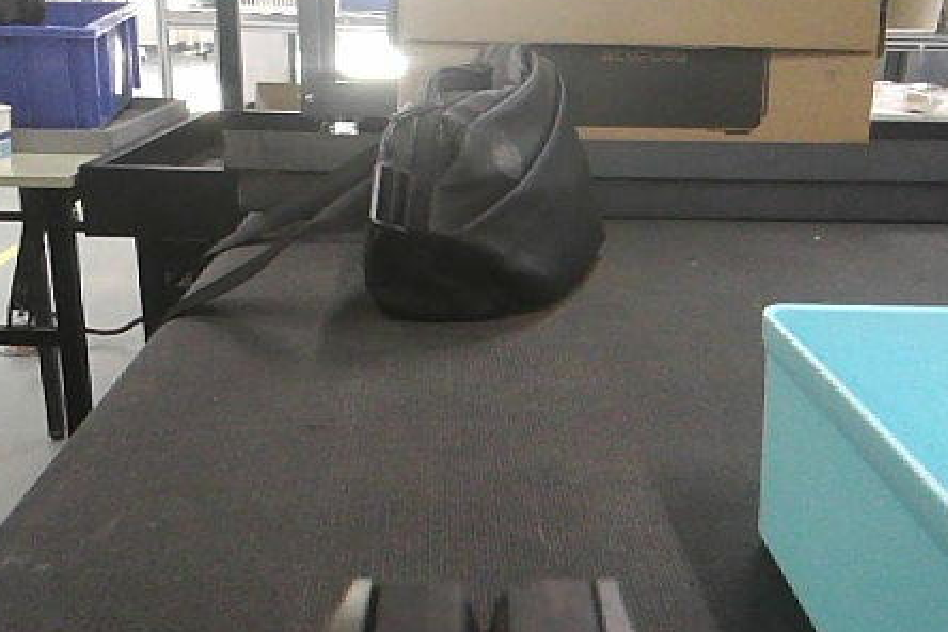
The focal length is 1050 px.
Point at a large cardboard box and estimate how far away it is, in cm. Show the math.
Location: (692, 20)
Opposite edges: (391, 13), (880, 27)
Size in the image = sqrt((880 - 391)^2 + (27 - 13)^2) = 489 px
Physical size: about 57.0 cm
Distance from the camera = focal length * physical size / size in the image = 1050 * 57.0 / 489 = 122.4 cm
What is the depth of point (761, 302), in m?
0.833
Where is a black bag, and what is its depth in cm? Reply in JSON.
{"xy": [483, 223], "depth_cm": 75.7}
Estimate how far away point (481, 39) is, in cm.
127.5
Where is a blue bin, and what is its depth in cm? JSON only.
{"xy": [56, 54], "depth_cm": 176.1}
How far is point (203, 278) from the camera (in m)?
0.820
